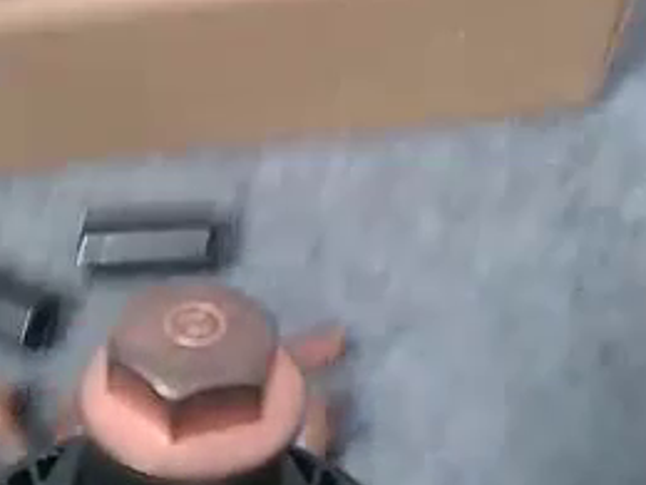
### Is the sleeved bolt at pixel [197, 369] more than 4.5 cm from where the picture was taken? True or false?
True.

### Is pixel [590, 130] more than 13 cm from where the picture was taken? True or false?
True.

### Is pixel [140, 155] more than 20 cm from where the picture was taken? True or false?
True.

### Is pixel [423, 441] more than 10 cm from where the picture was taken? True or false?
True.

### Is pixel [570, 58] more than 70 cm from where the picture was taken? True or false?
False.

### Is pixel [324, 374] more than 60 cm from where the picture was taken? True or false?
False.

